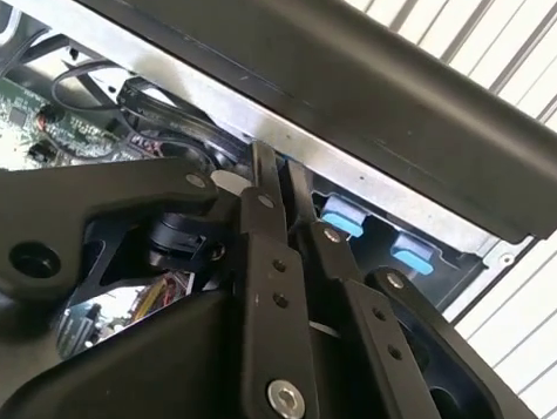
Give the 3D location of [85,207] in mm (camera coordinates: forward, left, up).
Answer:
(81, 35, 0)

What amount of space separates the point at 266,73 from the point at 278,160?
1.15 inches

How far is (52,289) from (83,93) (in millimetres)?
276

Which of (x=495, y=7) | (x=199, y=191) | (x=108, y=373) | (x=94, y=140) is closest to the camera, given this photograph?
(x=108, y=373)

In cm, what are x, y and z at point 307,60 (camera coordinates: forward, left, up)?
(13.9, -0.9, 4.5)

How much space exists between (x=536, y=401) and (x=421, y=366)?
415 millimetres

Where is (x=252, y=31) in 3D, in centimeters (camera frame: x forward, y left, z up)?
(13.6, 0.8, 5.3)

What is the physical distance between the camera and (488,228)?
16.3 cm

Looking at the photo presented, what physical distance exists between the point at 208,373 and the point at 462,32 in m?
0.288

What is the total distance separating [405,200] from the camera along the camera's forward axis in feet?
0.522

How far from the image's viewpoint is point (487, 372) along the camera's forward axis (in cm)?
9.7

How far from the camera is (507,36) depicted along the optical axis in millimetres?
292

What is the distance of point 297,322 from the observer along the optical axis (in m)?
0.080

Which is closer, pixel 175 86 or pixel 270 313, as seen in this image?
pixel 270 313

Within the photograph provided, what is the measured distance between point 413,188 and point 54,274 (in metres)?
0.120

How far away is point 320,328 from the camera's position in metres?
0.094

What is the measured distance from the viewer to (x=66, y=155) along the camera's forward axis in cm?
31.7

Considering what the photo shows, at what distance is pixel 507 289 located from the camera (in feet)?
1.249

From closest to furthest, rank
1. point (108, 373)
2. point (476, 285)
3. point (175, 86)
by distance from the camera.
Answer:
point (108, 373), point (175, 86), point (476, 285)

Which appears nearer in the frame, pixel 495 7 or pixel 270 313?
pixel 270 313

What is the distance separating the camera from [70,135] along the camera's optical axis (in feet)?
1.021

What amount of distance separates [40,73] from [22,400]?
0.989 ft

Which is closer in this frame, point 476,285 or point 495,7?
point 476,285
